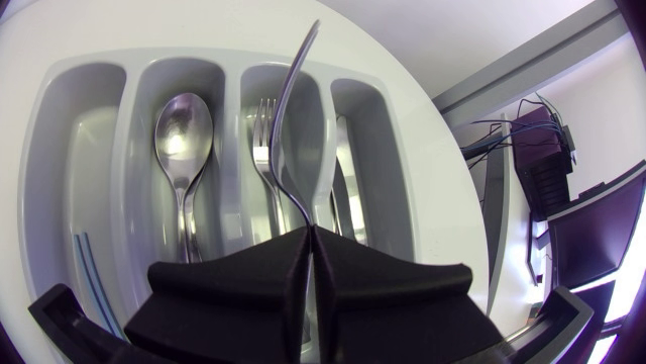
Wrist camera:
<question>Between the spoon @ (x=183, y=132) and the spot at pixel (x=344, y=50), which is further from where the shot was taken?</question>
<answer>It's the spot at pixel (x=344, y=50).</answer>
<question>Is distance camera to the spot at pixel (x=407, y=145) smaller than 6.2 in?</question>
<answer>No.</answer>
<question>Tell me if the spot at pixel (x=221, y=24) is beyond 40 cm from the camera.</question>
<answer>No.</answer>
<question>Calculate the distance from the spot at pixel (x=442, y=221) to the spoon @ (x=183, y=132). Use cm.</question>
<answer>approx 30.9 cm</answer>
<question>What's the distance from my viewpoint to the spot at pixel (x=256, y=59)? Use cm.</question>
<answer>I'd estimate 13.8 cm.</answer>
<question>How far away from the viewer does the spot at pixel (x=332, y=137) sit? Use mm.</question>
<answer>Looks like 156 mm.</answer>
